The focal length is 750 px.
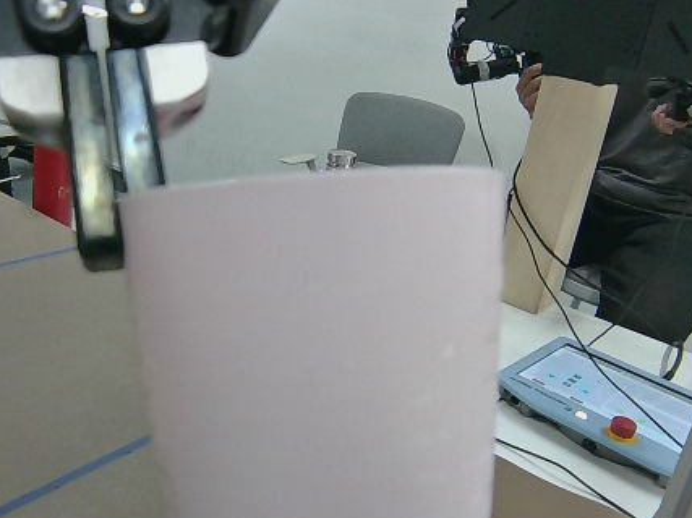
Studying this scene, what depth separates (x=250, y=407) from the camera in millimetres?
137

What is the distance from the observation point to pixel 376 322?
0.137m

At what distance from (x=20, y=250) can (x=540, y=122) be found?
831 mm

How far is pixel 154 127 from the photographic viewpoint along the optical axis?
0.160 metres

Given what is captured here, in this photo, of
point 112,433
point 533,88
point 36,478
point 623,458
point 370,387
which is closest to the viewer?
point 370,387

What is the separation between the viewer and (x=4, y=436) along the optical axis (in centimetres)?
61.9

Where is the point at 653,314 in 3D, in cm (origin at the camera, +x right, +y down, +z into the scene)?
(58.1, 10.6, 147.3)

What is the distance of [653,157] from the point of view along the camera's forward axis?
5.362 feet

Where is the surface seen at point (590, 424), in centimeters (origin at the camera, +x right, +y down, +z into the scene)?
(29.9, 20.4, 95.0)

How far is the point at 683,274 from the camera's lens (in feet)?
4.914

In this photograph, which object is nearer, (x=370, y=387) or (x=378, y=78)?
(x=370, y=387)

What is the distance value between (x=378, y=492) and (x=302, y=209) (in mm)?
56

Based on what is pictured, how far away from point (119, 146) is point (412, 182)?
0.065 metres

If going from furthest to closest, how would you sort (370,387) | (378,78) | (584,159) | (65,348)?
(378,78)
(584,159)
(65,348)
(370,387)

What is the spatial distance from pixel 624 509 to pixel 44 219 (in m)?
0.863

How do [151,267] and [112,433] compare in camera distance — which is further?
[112,433]

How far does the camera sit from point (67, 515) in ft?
1.798

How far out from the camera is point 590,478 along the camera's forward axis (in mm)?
895

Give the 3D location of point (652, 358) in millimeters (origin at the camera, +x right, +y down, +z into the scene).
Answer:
(481, 157, 1227)

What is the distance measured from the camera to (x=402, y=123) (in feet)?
8.507

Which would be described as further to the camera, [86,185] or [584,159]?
[584,159]

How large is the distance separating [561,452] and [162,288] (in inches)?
34.64

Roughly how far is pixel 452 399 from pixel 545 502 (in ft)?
1.878
